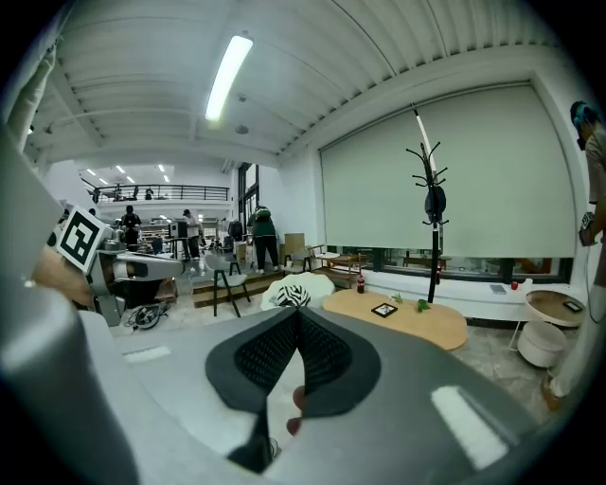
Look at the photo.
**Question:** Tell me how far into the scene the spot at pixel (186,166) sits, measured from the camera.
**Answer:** 192.2in

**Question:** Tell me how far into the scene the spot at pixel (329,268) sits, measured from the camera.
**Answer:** 81.0in

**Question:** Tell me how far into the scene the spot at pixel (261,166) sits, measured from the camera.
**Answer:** 146.3in

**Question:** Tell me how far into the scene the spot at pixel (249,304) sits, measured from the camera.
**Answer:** 71.0in

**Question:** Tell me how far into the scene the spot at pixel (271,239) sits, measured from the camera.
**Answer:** 105.3in

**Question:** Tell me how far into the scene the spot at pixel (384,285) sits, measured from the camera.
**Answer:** 59.3in

